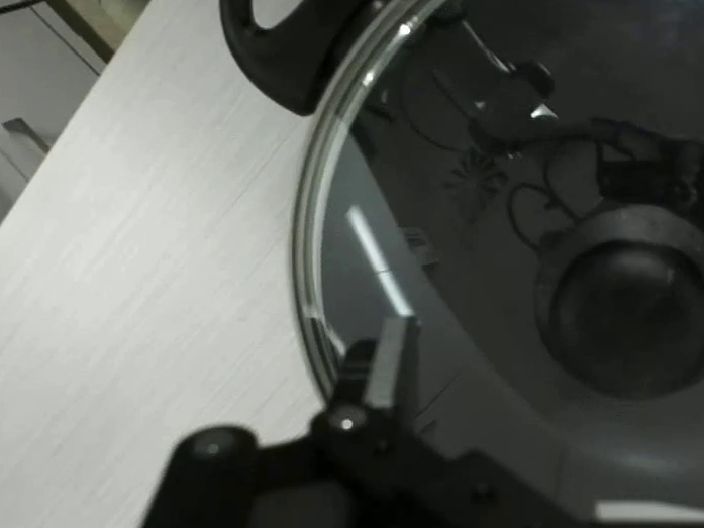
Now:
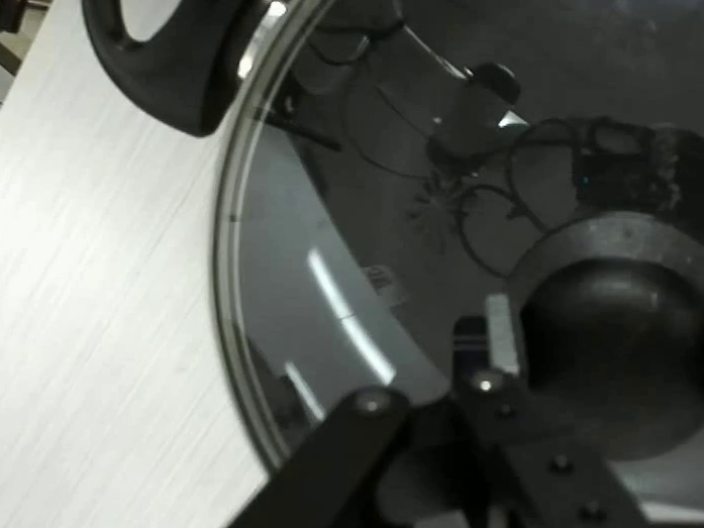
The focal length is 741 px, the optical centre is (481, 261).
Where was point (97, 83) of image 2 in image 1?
[197, 55]
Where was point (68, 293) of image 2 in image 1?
[146, 240]
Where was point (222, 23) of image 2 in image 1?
[338, 21]
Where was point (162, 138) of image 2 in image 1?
[250, 111]
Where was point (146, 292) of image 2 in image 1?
[218, 247]
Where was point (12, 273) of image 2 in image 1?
[97, 216]
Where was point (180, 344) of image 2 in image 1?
[242, 297]
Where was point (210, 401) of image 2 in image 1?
[263, 351]
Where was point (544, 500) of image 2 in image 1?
on the gripper
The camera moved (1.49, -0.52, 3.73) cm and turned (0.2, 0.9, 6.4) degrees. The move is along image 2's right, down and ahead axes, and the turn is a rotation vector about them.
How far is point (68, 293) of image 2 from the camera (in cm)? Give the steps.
In image 1: (146, 240)
Lens distortion: small
Corrected for the turn = (146, 240) rotated by (-0.2, -0.9, -6.4) degrees = (132, 281)
Parallax in x = 132 - 68 = 64 px
Pixels from centre = 132 - 481 = -349 px
Depth = (focal length · move right - pixels from centre · move ahead) / parallax = (741 · 1.49 - (-349) · 3.73) / 64 = (1104.09 - (-1301.77)) / 64 = 2405.86 / 64 = 37.6 cm
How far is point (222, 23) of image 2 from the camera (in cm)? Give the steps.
In image 1: (338, 21)
Lens distortion: small
Corrected for the turn = (338, 21) rotated by (-0.2, -0.9, -6.4) degrees = (300, 41)
Parallax in x = 300 - 222 = 78 px
Pixels from centre = 300 - 481 = -181 px
Depth = (focal length · move right - pixels from centre · move ahead) / parallax = (741 · 1.49 - (-181) · 3.73) / 78 = (1104.09 - (-675.13)) / 78 = 1779.22 / 78 = 22.8 cm
